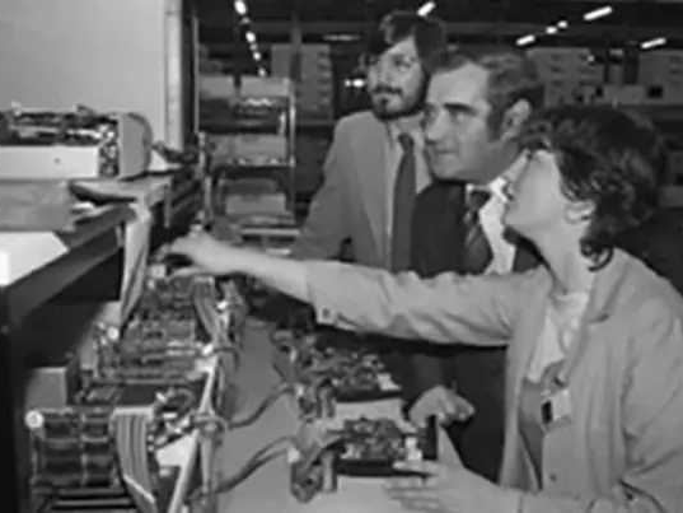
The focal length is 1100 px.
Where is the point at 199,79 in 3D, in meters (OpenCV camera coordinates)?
(-0.60, -0.75, 4.67)

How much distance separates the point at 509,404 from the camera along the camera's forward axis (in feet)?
6.38

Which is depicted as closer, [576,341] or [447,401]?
[576,341]

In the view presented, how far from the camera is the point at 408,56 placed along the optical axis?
300 centimetres

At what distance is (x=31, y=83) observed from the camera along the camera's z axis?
100 inches

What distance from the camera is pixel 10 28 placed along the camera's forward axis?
98.8 inches

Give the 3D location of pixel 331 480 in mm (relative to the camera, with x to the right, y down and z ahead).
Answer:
(-18, 389, 1915)

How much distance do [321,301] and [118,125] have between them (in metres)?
0.53

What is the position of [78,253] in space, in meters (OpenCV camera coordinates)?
(-0.29, 0.00, 1.21)

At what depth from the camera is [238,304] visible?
9.41ft

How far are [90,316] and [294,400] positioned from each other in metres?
0.73

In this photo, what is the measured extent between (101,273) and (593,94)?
4043 millimetres

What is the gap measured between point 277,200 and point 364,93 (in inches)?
32.0

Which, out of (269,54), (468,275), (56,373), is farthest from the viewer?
(269,54)

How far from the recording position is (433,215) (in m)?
2.68

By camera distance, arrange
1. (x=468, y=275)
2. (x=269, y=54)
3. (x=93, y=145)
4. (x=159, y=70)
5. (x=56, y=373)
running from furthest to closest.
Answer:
(x=269, y=54), (x=159, y=70), (x=468, y=275), (x=93, y=145), (x=56, y=373)

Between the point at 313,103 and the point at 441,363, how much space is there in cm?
303

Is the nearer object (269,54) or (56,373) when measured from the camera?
(56,373)

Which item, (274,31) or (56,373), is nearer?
(56,373)

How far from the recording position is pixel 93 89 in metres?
2.56

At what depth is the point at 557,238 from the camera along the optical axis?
1.78m

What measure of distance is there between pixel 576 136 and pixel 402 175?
3.98ft

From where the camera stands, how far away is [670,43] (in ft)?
19.9
